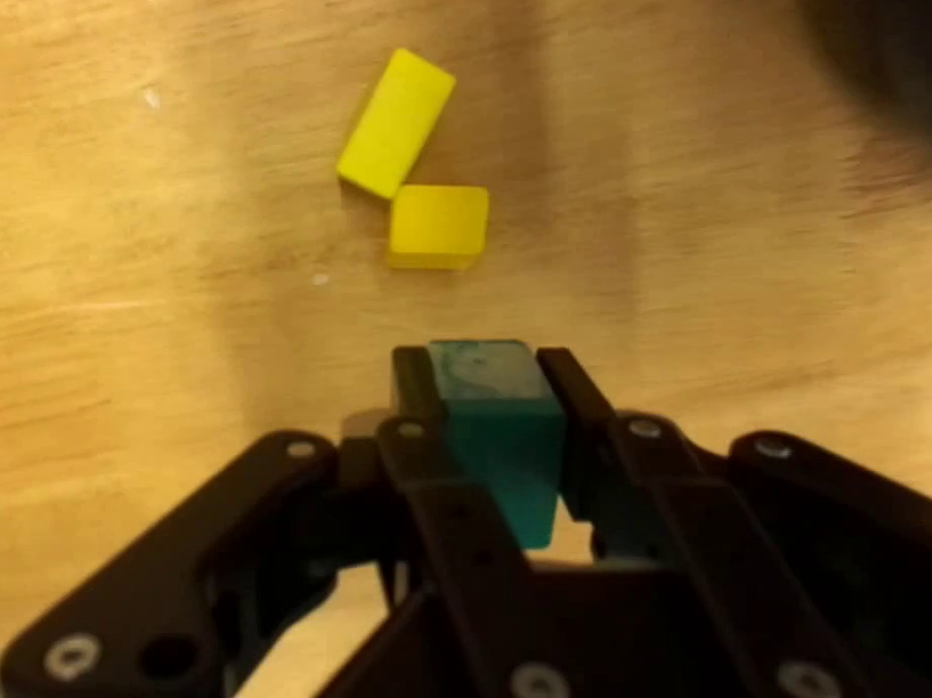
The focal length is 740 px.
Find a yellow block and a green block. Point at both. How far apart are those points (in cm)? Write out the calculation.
Yellow block: pixel (409, 98), depth ~ 19.9 cm
Green block: pixel (503, 407), depth ~ 14.3 cm
Gap in the image plane ~ 7.9 cm
Depth gap = 19.9 - 14.3 = 5.6 cm
Straight-line distance = sqrt(gap in the image plane**2 + depth gap**2) = sqrt(7.9**2 + 5.6**2) = 9.7 cm
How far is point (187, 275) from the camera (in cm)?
24.6
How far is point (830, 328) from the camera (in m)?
0.261
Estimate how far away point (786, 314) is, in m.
0.258
